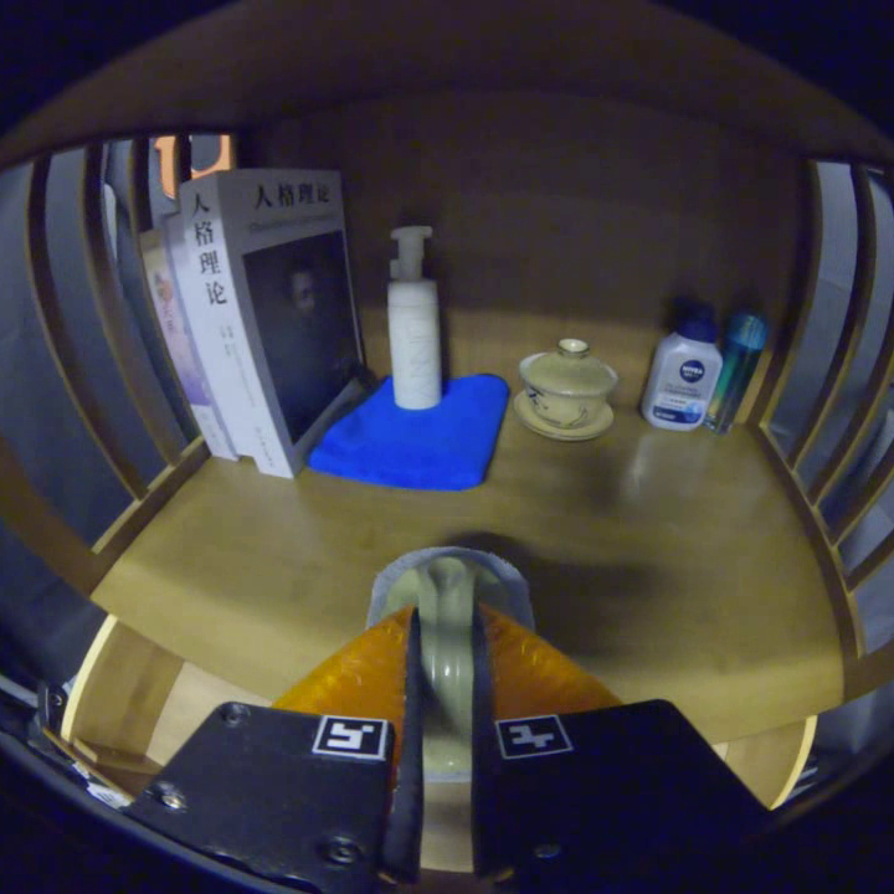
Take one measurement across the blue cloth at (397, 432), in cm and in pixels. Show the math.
Actual size ~ 13.7 cm
Edge pixels: (327, 432), (498, 432)
Apparent size = 498 - 327 = 171 px
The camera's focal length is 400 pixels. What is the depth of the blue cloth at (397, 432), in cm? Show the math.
Depth = focal length * actual size / apparent size = 400 * 13.7 / 171 = 32.0 cm
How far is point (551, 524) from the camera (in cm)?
26.1
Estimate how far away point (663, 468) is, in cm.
30.3
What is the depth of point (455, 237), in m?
0.298
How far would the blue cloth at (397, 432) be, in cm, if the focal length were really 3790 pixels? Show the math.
Depth = focal length * actual size / apparent size = 3790 * 13.7 / 171 = 303.6 cm
